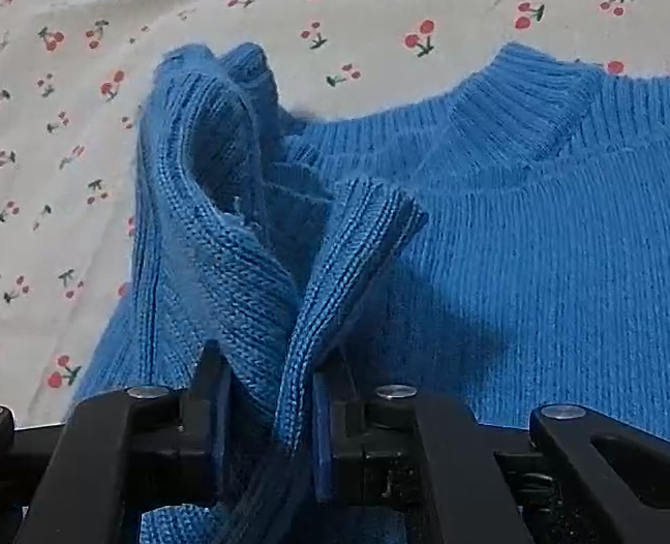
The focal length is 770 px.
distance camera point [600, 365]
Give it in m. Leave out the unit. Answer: 0.189
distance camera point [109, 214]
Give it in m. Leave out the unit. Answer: 0.320
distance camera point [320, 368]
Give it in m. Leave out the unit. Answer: 0.123
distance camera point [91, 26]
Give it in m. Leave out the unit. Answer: 0.402
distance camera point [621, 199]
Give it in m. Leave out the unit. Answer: 0.217
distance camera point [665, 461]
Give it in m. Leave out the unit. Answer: 0.080
